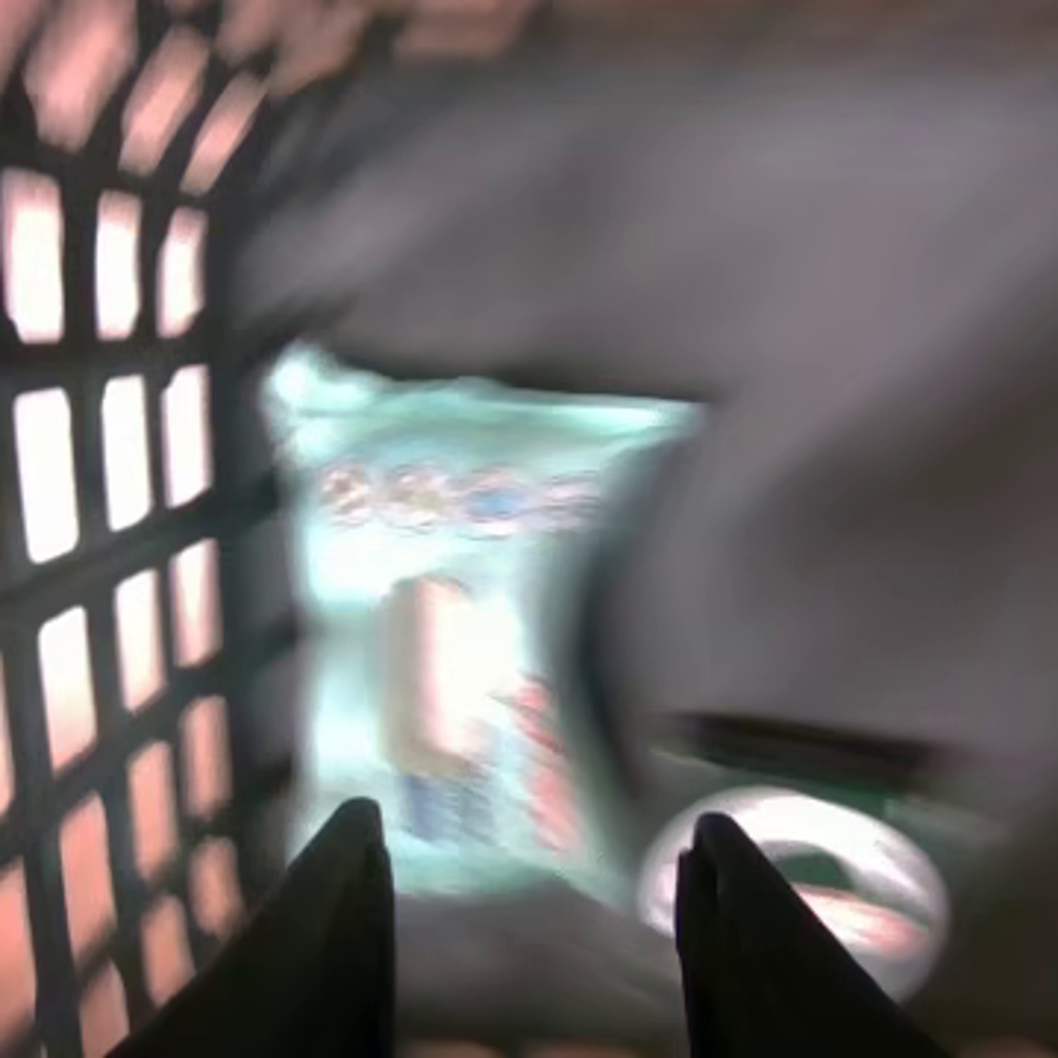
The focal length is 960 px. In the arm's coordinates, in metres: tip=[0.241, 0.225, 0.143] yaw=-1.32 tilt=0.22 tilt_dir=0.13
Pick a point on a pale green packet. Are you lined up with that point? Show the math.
Pale green packet: at (456, 480)
Spot straight below the gripper: (542, 581)
Offset right in the picture ~ -0.017 m
Offset up in the picture ~ 0.020 m
Picture right, in the arm's axes = (cos(yaw), sin(yaw)) = (cos(-1.32), sin(-1.32)) = (0.248, -0.969)
Picture up, in the arm's axes = (-sin(yaw), cos(yaw)) = (0.969, 0.248)
Move = offset right * picture right + offset up * picture up = -0.017 * (0.248, -0.969) + 0.020 * (0.969, 0.248) = (0.015, 0.021) m
Target = tip + move = (0.241, 0.225) + (0.015, 0.021) = (0.256, 0.246) m
Length of the move = sqrt(0.015**2 + 0.021**2) = 0.026 m
Lined up (within 0.02 m)? 0.026 >= 0.02, so no
